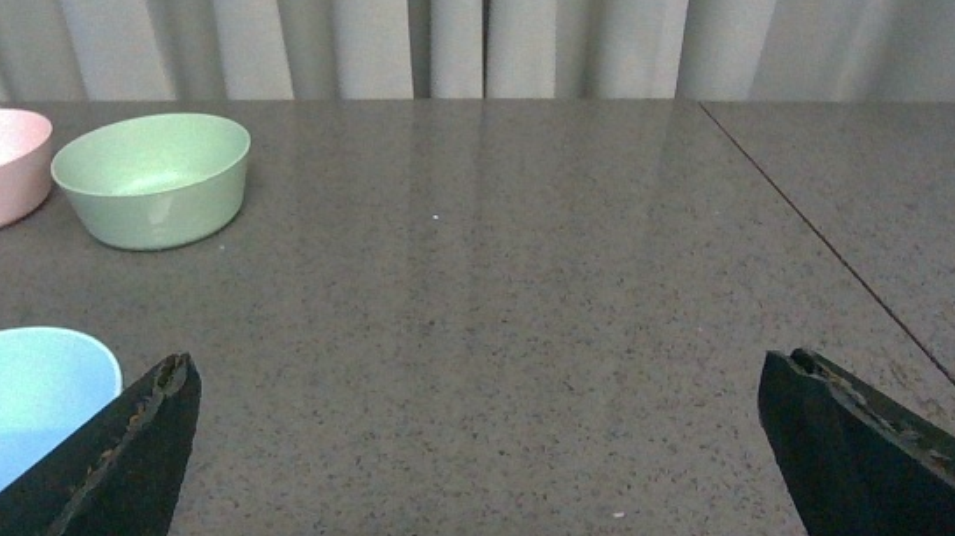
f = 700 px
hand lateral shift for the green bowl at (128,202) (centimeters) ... 16.1 to the left
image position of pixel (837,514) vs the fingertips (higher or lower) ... lower
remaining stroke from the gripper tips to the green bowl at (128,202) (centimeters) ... 25.9
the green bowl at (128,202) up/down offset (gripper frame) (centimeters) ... 11.8 down
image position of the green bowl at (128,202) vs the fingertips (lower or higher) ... higher
